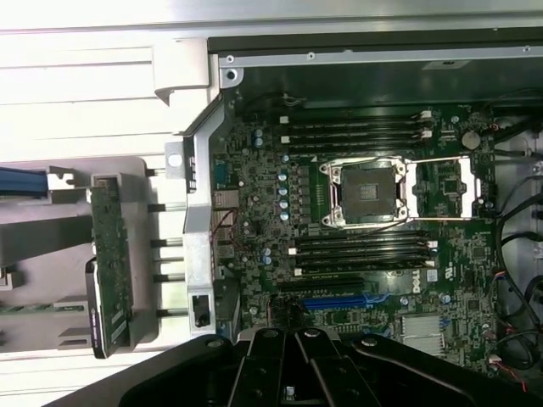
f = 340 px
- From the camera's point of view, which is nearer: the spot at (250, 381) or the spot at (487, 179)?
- The spot at (250, 381)
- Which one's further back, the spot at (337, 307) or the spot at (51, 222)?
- The spot at (337, 307)
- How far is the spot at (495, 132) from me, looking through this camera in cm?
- 36.5cm
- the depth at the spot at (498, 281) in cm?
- 37.2cm
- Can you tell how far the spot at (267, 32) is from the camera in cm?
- 36.5cm
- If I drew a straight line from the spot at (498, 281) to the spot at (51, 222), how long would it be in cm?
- 46.4cm
